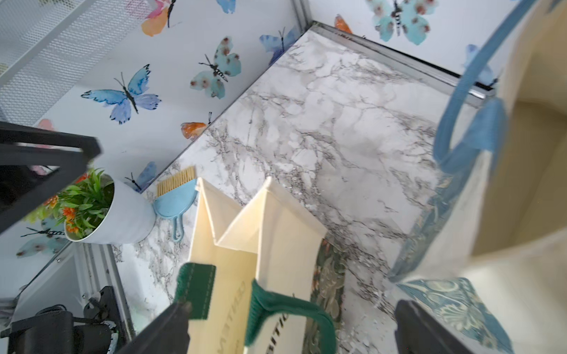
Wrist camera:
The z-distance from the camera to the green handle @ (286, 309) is 16.7 centimeters.
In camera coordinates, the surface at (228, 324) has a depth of 21.5 centimeters.
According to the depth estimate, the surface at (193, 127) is 65.6 centimeters from the camera.
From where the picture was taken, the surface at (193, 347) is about 18.2 centimeters away.
